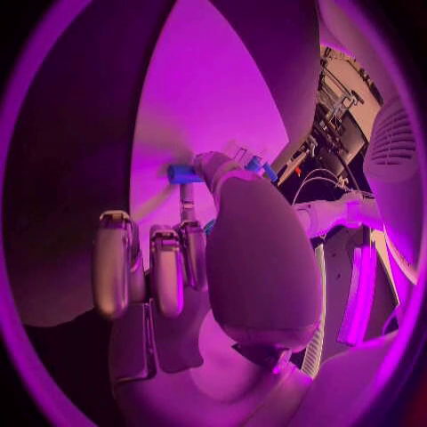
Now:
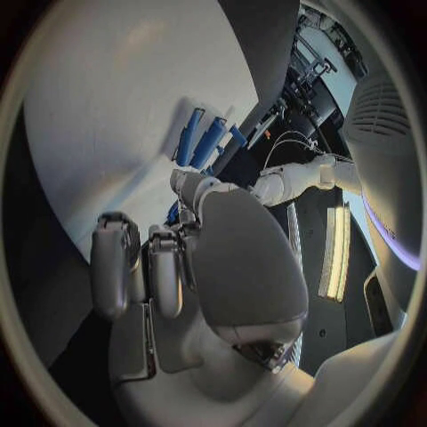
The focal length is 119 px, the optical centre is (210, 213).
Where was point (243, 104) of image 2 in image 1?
[275, 143]
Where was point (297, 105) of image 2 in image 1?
[326, 142]
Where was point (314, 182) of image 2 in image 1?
[341, 220]
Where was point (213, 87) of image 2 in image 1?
[252, 131]
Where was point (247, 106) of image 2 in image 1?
[279, 144]
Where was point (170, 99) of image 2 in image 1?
[222, 138]
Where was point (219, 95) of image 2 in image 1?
[256, 137]
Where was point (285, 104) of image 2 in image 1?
[315, 141]
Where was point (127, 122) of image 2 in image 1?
[193, 149]
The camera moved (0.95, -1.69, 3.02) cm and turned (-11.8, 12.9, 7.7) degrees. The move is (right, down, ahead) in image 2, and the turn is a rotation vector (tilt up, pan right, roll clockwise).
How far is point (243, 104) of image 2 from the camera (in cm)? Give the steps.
Same point in image 1: (275, 143)
Lens distortion: too large to triangulate
Depth ≈ 20.0 cm
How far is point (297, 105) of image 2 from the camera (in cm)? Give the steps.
Same point in image 1: (326, 142)
Lens distortion: too large to triangulate
Depth ≈ 42.1 cm
